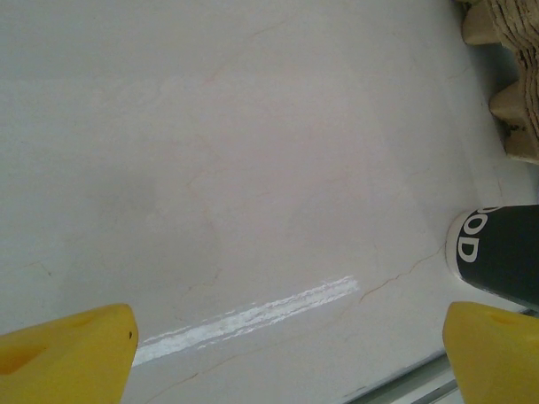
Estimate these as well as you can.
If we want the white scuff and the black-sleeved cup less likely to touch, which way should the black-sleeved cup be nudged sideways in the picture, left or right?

right

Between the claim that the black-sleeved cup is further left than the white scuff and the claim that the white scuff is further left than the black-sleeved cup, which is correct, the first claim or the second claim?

the second claim

